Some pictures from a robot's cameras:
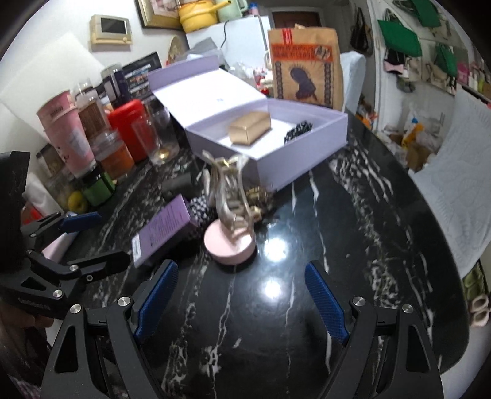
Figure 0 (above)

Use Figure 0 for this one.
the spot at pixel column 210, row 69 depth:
0.455 m
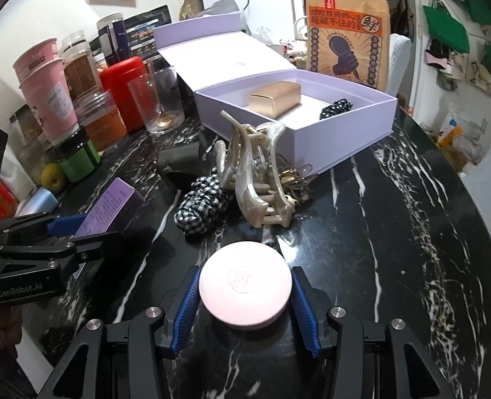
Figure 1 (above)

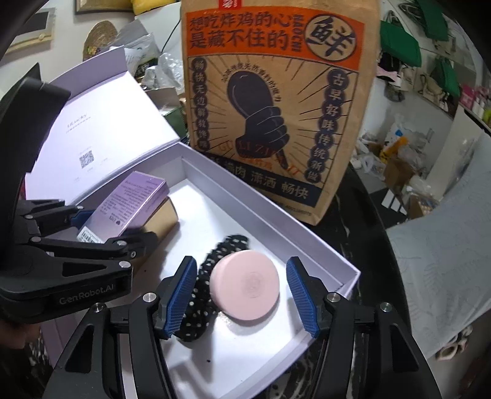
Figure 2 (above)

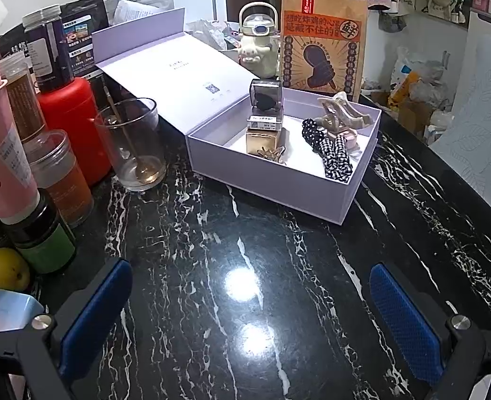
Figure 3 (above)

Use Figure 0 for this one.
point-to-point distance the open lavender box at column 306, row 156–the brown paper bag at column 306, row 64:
0.242 m
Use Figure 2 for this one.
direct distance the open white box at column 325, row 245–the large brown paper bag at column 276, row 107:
0.106 m
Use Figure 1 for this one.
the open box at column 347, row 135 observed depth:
0.198 m
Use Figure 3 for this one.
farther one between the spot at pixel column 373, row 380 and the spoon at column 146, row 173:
The spoon at column 146, row 173
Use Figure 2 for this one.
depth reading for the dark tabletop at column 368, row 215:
0.200 m
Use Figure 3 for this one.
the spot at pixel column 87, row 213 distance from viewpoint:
0.354 m
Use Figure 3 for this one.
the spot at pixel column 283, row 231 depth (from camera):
0.326 m
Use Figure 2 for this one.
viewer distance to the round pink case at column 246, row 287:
0.122 m
